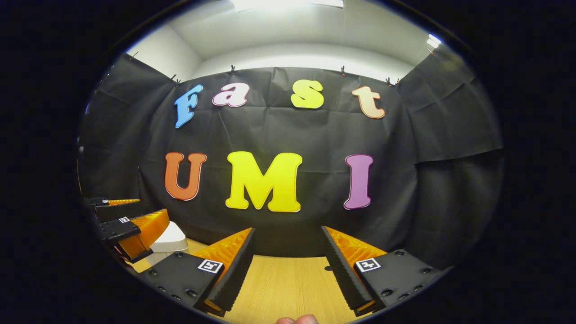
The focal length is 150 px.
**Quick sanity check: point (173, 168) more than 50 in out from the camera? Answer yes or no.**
no

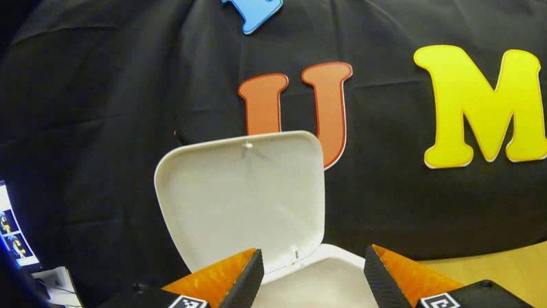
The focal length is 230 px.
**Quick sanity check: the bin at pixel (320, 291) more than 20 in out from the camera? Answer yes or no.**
no

